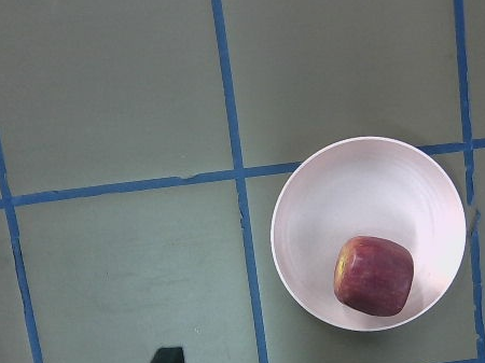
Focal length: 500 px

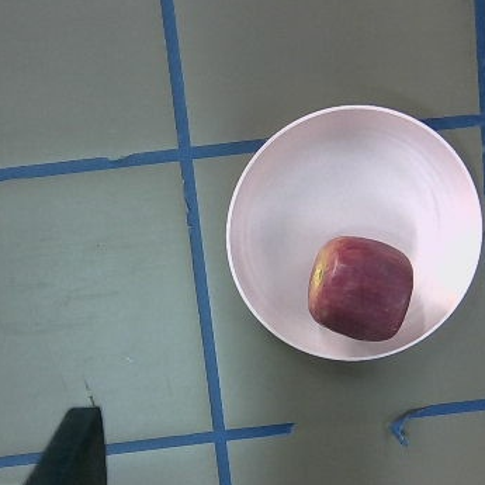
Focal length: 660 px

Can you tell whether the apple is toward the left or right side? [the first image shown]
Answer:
right
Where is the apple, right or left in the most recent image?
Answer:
right
